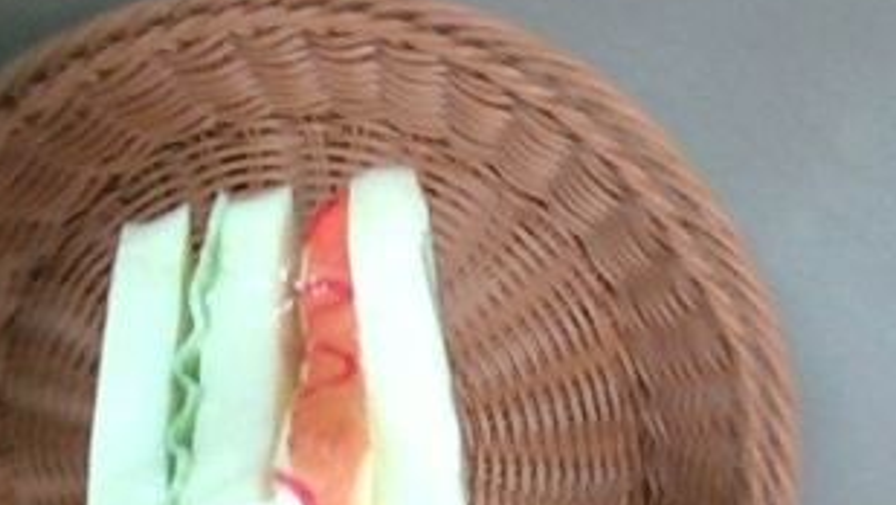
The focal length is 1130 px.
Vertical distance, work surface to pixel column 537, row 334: 17 mm
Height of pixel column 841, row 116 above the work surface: 0 mm
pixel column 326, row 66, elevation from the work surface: 39 mm
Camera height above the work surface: 376 mm
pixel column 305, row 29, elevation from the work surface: 53 mm
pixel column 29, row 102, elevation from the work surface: 54 mm
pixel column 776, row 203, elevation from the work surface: 0 mm
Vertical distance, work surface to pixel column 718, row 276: 57 mm
